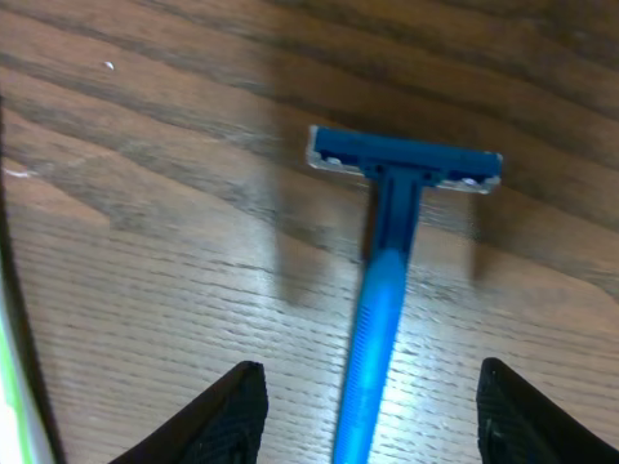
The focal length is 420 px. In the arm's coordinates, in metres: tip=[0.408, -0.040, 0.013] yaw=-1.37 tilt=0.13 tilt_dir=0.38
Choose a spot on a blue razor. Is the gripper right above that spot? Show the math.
Blue razor: at (406, 165)
Where the gripper would land: (356, 362)
Error right in the image ≈ 0.011 m
Error up in the image ≈ 0.048 m
Image right, in the arm's axes = (cos(yaw), sin(yaw)) = (cos(-1.37), sin(-1.37)) = (0.199, -0.980)
Image up, in the arm's axes = (-sin(yaw), cos(yaw)) = (0.980, 0.199)
Move = error right × image right + error up × image up = 0.011 × (0.199, -0.980) + 0.048 × (0.980, 0.199) = (0.049, -0.001) m
Target = tip + move = (0.408, -0.040) + (0.049, -0.001) = (0.457, -0.041) m
Distance to move = √(0.049² + (-0.001)²) = 0.049 m
Lined up (within 0.02 m)? 0.049 ≥ 0.02, so no
